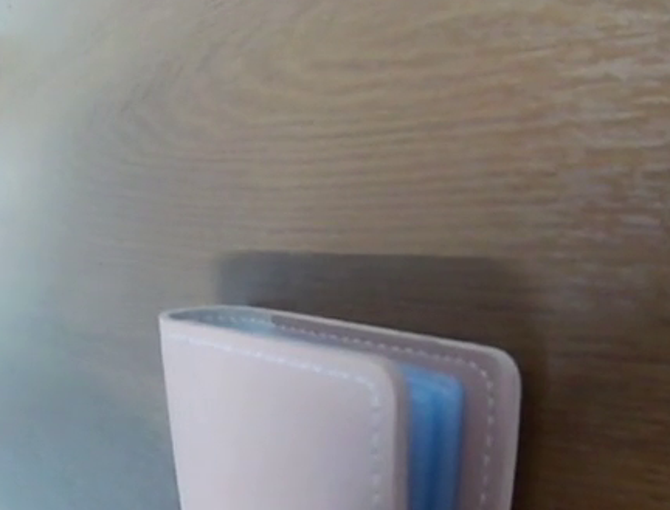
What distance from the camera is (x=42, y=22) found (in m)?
0.26

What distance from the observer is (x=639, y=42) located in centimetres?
7.7

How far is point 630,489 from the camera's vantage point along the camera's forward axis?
7.9 centimetres

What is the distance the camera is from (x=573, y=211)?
8.6cm

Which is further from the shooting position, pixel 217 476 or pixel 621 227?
pixel 217 476

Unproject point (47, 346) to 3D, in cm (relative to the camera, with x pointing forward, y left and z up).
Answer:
(24.8, 11.8, -3.5)

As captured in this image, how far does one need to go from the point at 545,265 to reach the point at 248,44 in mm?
86

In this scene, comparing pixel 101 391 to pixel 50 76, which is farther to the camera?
pixel 50 76

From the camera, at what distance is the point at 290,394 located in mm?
100

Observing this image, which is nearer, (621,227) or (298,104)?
(621,227)

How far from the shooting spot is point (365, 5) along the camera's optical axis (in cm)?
11.5

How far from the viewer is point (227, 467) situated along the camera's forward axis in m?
0.12

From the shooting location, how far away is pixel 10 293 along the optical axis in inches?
11.45

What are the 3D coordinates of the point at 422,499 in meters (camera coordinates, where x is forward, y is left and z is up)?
(0.090, -0.013, -0.035)

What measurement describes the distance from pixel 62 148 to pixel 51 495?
0.509 ft

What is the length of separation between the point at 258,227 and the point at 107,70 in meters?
0.10

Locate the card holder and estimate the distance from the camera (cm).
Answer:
(287, 481), 10.3 cm

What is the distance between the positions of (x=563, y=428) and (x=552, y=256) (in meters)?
0.03
